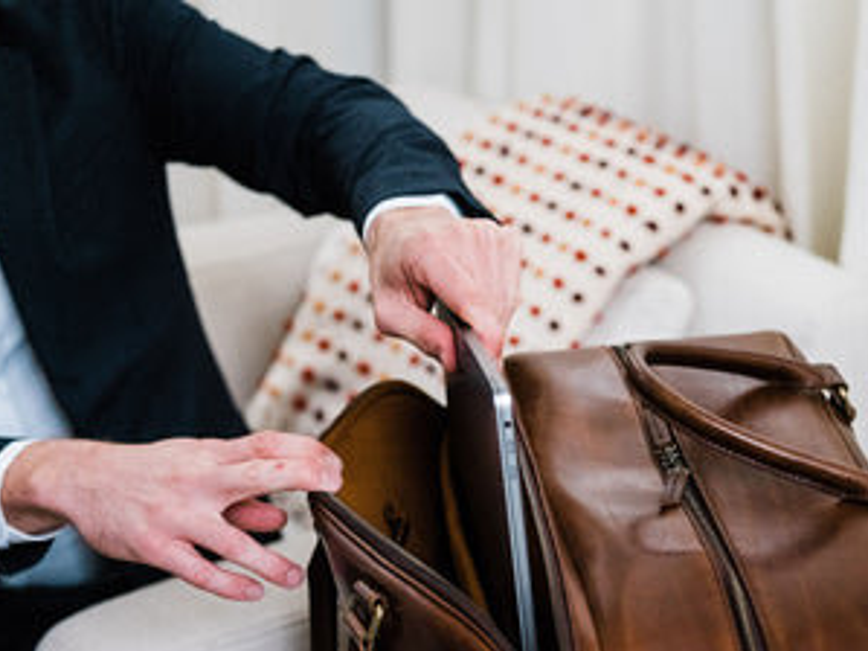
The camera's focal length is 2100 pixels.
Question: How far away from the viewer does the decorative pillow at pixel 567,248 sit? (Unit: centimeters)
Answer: Looking through the camera, the decorative pillow at pixel 567,248 is about 174.4 cm away.

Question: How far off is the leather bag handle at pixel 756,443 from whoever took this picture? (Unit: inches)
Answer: Measured from the camera, the leather bag handle at pixel 756,443 is 45.9 in away.

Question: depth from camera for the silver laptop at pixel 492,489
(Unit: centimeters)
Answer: The distance between the lens and the silver laptop at pixel 492,489 is 117.6 cm.

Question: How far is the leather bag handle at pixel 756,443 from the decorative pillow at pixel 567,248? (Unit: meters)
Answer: The straight-line distance between the leather bag handle at pixel 756,443 and the decorative pillow at pixel 567,248 is 0.614 m.

